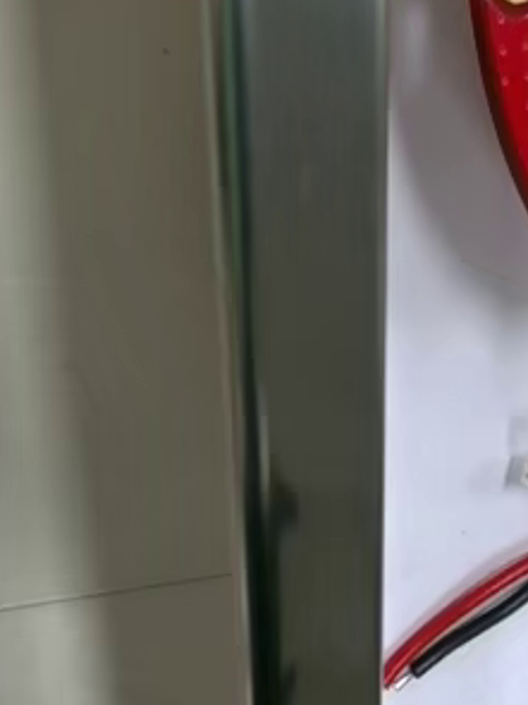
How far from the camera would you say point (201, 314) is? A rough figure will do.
11 cm.
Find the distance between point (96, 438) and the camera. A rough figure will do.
11 cm.
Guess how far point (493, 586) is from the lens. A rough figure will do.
14 cm.
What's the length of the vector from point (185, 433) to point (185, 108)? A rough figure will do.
4 cm.
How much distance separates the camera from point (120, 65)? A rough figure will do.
10 cm.
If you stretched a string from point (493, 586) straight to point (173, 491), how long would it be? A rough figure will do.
5 cm.
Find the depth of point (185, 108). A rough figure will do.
11 cm.
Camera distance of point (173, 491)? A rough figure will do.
12 cm.
